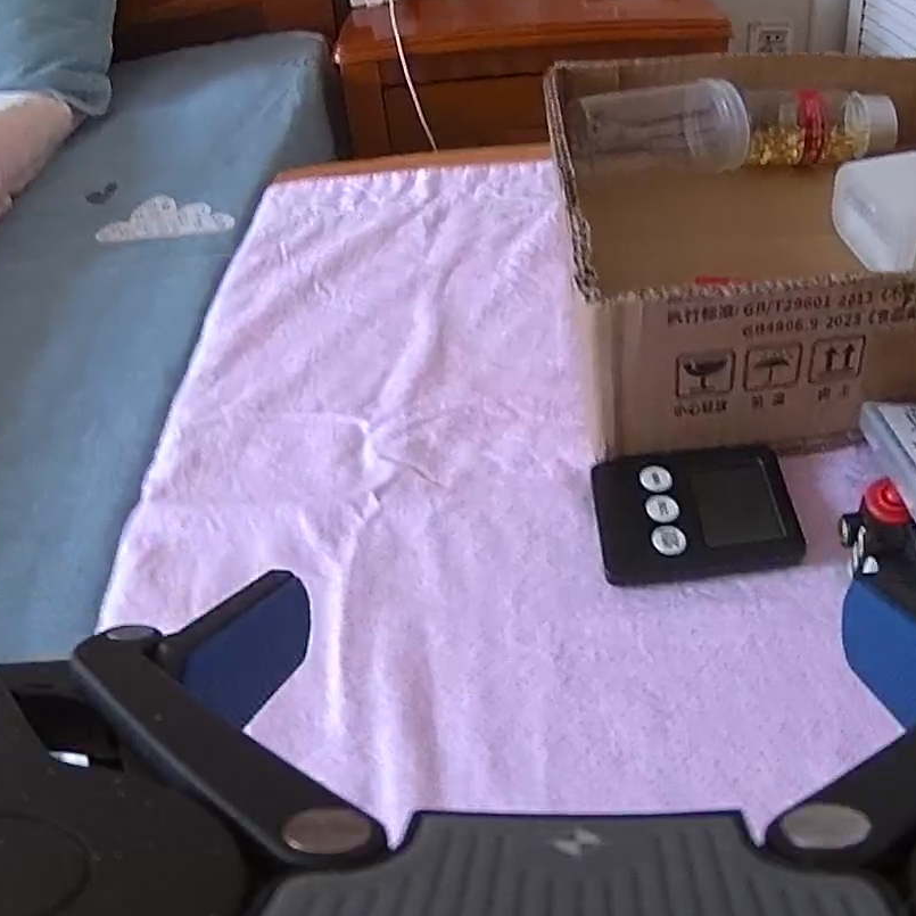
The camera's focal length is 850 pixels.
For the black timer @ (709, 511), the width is 6.7 centimetres.
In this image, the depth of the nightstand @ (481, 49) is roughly 93.2 centimetres.
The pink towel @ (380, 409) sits 34.2 centimetres from the camera.
